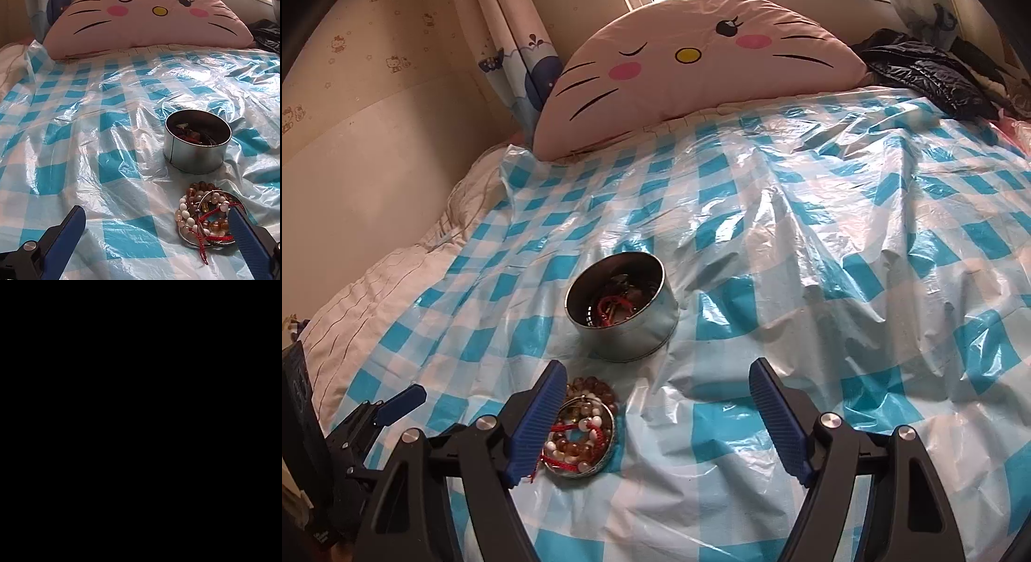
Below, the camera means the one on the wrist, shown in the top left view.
- I'm wondering whether the round silver metal tin near column 195, row 147 is less wide than 20 cm. Return a boolean.
- true
- Which is further off, the big pink cat-face pillow near column 151, row 14 or the shiny blue-and-white checked plastic sheet near column 126, row 140?
- the big pink cat-face pillow
- Tell me the distance from the camera to the round silver metal tin near column 195, row 147. (in centimeters) A rough figure will do.
- 23 cm
